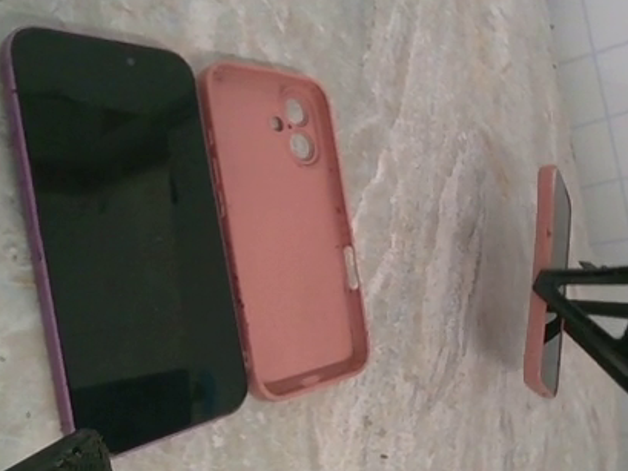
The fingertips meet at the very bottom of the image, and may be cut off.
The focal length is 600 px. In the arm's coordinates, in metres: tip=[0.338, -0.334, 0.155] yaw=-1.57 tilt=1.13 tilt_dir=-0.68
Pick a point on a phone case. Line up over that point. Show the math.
Phone case: at (550, 181)
Where the gripper would land: (9, 449)
Offset right in the image: about 0.285 m
Offset up in the image: about 0.168 m
Image right, in the arm's axes = (cos(yaw), sin(yaw)) = (cos(-1.57), sin(-1.57)) = (0.001, -1.000)
Image up, in the arm's axes = (-sin(yaw), cos(yaw)) = (1.000, 0.001)
Move = offset right * image right + offset up * image up = 0.285 * (0.001, -1.000) + 0.168 * (1.000, 0.001) = (0.168, -0.285) m
Target = tip + move = (0.338, -0.334) + (0.168, -0.285) = (0.506, -0.619) m
Length of the move = sqrt(0.168^2 + (-0.285)^2) = 0.331 m
Lined up already (within 0.02 m)? 0.331 >= 0.02, so no
